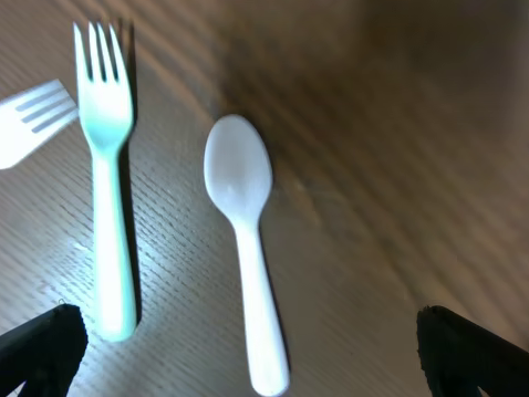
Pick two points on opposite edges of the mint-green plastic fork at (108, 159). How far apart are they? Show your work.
Actual size: about 16.2 cm
Endpoints: (100, 26), (121, 339)
Size in pixels = sqrt((121 - 100)^2 + (339 - 26)^2) = 314 px
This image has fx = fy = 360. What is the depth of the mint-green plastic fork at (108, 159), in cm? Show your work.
Distance from the camera = focal length * actual size / size in pixels = 360 * 16.2 / 314 = 18.6 cm
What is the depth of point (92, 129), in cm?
17.6
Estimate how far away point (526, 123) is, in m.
0.190
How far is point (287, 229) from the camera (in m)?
0.195
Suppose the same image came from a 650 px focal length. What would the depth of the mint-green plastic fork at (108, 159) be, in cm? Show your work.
Distance from the camera = focal length * actual size / size in pixels = 650 * 16.2 / 314 = 33.5 cm
